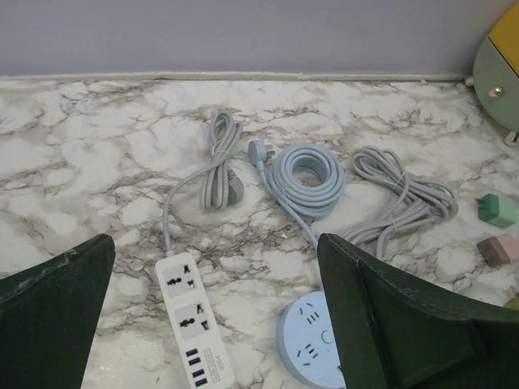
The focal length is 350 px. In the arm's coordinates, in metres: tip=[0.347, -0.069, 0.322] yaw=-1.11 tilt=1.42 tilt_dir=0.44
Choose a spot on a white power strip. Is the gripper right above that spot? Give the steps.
White power strip: pixel (208, 369)
Spot straight below the gripper: (189, 347)
Gap right in the image ~ 0.022 m
Gap up in the image ~ -0.022 m
Image right, in the arm's axes = (cos(yaw), sin(yaw)) = (cos(-1.11), sin(-1.11)) = (0.445, -0.896)
Image up, in the arm's axes = (-sin(yaw), cos(yaw)) = (0.896, 0.445)
Move = gap right * image right + gap up * image up = 0.022 * (0.445, -0.896) + (-0.022) * (0.896, 0.445) = (-0.010, -0.030) m
Goal = tip + move = (0.347, -0.069) + (-0.010, -0.030) = (0.337, -0.099) m
Length of the move = sqrt((-0.010)**2 + (-0.030)**2) = 0.032 m
Lined up (within 0.02 m)? 0.032 >= 0.02, so no
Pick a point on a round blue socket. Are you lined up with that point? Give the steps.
Round blue socket: pixel (308, 352)
Spot straight below the gripper: (189, 347)
Gap right in the image ~ 0.136 m
Gap up in the image ~ -0.004 m
Image right, in the arm's axes = (cos(yaw), sin(yaw)) = (cos(-1.11), sin(-1.11)) = (0.445, -0.896)
Image up, in the arm's axes = (-sin(yaw), cos(yaw)) = (0.896, 0.445)
Move = gap right * image right + gap up * image up = 0.136 * (0.445, -0.896) + (-0.004) * (0.896, 0.445) = (0.057, -0.124) m
Goal = tip + move = (0.347, -0.069) + (0.057, -0.124) = (0.404, -0.193) m
Length of the move = sqrt(0.057**2 + (-0.124)**2) = 0.136 m
Lined up (within 0.02 m)? 0.136 >= 0.02, so no
